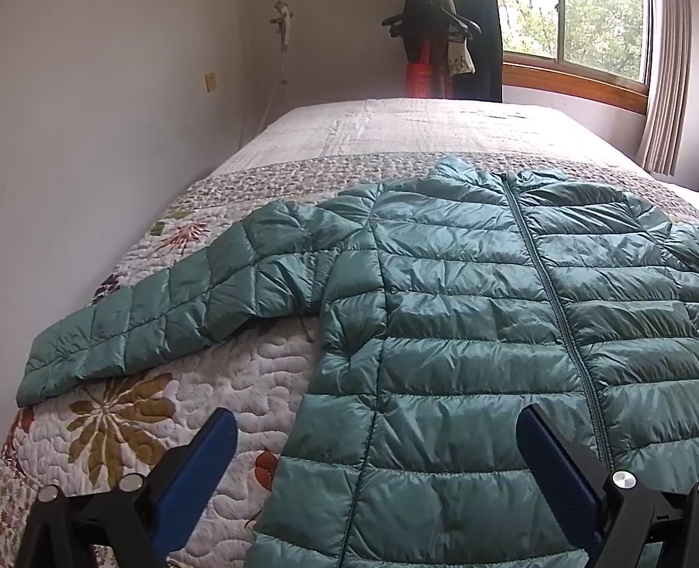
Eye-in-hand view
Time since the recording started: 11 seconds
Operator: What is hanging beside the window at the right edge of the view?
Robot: A curtain
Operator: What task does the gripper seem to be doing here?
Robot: Folding clothing
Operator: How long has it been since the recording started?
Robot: It has been 11 seconds since the recording started.
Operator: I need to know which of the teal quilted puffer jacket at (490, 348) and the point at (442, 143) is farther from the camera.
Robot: the point at (442, 143)
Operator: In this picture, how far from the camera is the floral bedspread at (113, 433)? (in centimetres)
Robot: approximately 22.6 centimeters
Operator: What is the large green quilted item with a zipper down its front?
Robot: A puffer jacket
